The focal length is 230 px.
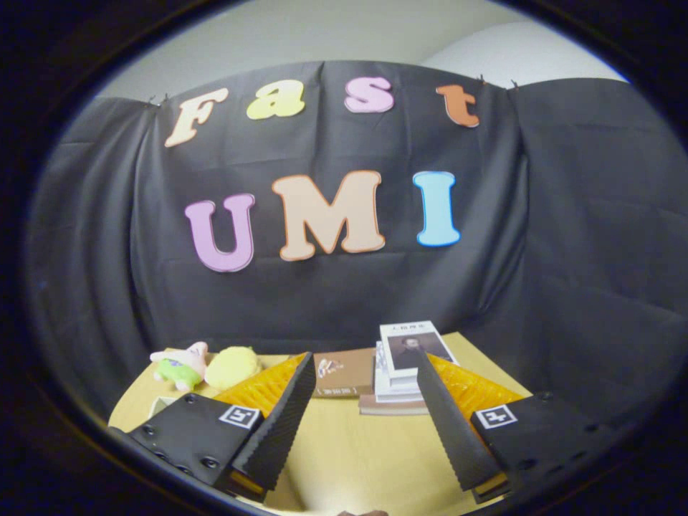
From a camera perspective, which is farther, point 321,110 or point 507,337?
point 507,337

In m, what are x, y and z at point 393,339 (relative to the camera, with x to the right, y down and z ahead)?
(0.126, 0.244, 0.569)

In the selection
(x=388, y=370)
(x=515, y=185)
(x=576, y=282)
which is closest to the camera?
(x=388, y=370)

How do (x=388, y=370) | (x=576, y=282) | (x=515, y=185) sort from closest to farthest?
(x=388, y=370), (x=576, y=282), (x=515, y=185)

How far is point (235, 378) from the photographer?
1.558 ft

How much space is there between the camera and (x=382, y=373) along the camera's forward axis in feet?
1.54

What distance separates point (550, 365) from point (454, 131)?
48.08 inches

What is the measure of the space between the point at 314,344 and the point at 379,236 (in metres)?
0.54

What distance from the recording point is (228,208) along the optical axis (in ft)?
2.51

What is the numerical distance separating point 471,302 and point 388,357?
572 millimetres

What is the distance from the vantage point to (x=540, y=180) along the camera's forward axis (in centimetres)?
68.4

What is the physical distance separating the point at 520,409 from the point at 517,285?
107.1 centimetres

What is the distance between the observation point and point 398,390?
1.317 ft

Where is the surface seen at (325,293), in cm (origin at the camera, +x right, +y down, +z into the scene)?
(-7.0, 14.5, 83.6)

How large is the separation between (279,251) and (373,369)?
1.750 ft

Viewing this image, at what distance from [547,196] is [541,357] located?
817 mm

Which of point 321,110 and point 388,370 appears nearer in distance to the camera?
point 388,370

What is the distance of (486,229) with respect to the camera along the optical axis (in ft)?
2.59

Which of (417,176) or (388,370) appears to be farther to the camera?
(417,176)

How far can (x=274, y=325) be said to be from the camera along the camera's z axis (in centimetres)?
84.4

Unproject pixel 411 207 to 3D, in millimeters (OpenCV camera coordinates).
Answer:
(235, -210, 799)

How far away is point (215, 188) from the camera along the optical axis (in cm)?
74.8

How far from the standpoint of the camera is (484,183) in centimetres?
78.3
